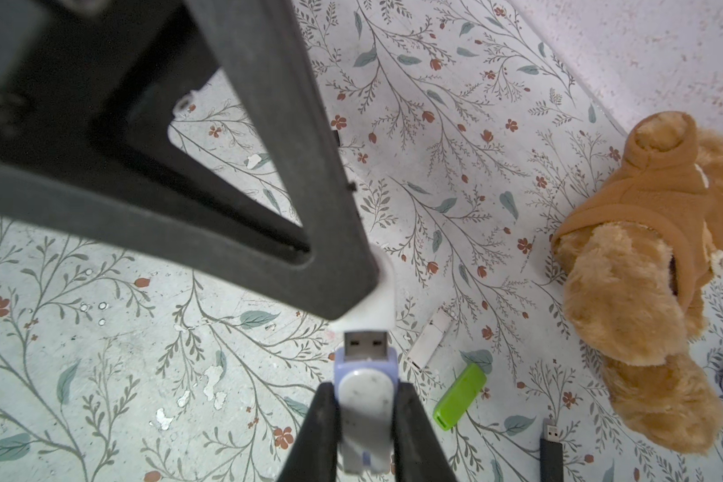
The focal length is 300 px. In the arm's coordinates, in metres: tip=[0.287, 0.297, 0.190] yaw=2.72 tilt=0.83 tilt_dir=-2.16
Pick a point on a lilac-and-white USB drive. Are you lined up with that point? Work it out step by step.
Lilac-and-white USB drive: at (364, 408)
Going straight down, the gripper lands at: (367, 401)
Error right in the image ≈ -0.002 m
Error up in the image ≈ 0.000 m
Image right, in the arm's axes = (cos(yaw), sin(yaw)) = (cos(2.72), sin(2.72)) = (-0.912, 0.409)
Image up, in the arm's axes = (-sin(yaw), cos(yaw)) = (-0.409, -0.912)
Move = error right × image right + error up × image up = -0.002 × (-0.912, 0.409) + 0.000 × (-0.409, -0.912) = (0.002, -0.001) m
Target = tip + move = (0.287, 0.297) + (0.002, -0.001) = (0.289, 0.296) m
Length of the move = √(0.002² + (-0.001)²) = 0.002 m
Lined up (within 0.02 m)? 0.002 < 0.02, so yes
